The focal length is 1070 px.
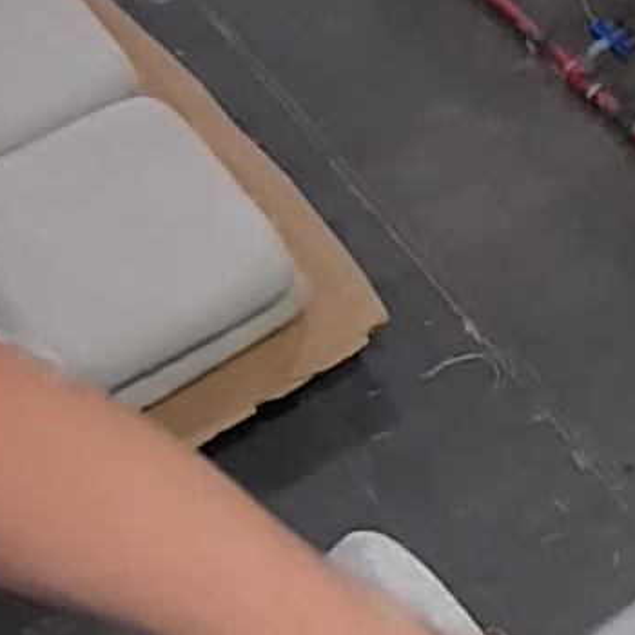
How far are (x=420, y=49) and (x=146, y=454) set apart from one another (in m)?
1.85

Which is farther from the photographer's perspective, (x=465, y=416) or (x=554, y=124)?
(x=554, y=124)

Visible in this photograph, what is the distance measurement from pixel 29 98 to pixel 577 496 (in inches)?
43.00

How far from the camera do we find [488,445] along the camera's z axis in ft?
5.48

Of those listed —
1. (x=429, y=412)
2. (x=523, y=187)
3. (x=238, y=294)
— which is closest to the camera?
(x=238, y=294)

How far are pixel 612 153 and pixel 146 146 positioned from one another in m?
0.87

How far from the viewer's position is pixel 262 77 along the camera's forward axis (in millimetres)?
2102

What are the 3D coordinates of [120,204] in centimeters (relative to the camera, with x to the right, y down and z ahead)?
(-28.6, -16.5, 158.3)

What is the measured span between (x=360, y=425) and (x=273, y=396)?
187 millimetres

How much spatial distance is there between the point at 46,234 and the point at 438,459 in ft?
2.23

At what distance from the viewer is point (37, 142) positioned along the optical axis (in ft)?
5.39

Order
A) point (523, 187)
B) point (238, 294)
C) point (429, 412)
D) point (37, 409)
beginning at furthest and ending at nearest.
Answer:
point (523, 187), point (429, 412), point (238, 294), point (37, 409)

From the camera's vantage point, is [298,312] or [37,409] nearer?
[37,409]

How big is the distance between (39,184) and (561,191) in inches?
35.57

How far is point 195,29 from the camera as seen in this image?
2214 mm

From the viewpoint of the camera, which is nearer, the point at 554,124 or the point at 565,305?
the point at 565,305

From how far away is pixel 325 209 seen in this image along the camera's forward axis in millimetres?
1837

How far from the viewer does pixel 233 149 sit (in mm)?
1813

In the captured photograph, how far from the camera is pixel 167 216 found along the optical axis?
5.163 feet

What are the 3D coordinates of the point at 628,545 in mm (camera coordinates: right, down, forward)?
(462, 338, 1562)

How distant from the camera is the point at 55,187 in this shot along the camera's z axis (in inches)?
62.71

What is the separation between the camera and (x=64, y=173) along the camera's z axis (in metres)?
1.60

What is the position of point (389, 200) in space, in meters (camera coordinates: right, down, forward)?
(0.127, -0.206, 1.893)
